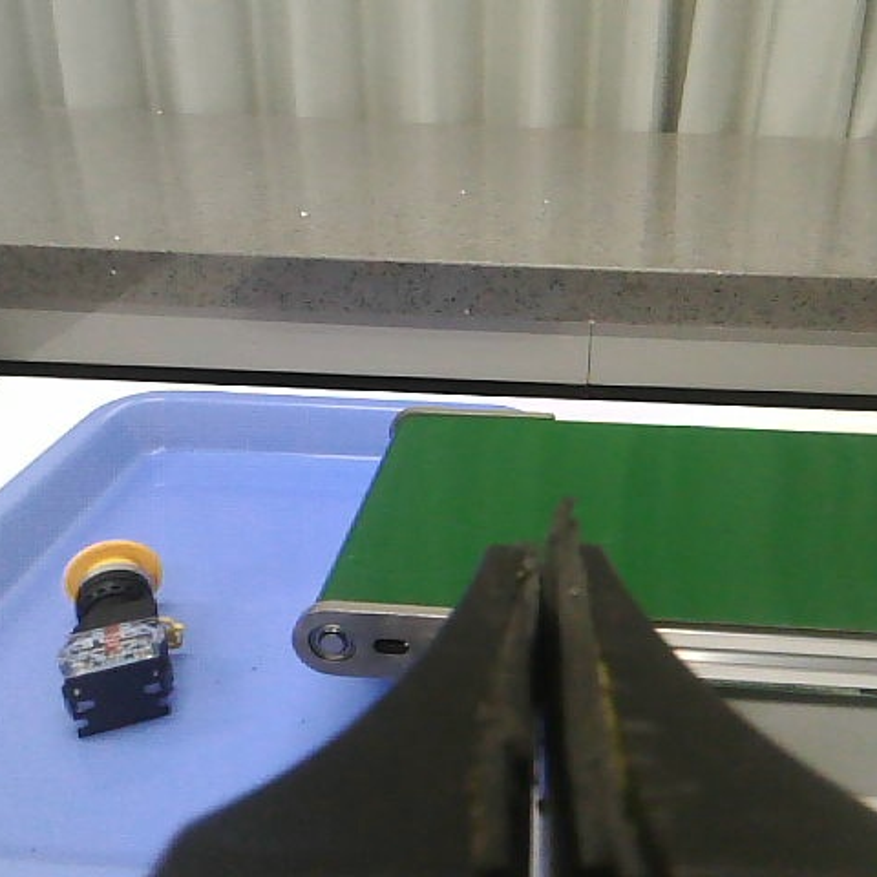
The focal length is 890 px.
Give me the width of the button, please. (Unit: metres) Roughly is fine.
0.04 meters wide.
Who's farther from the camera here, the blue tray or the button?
the blue tray
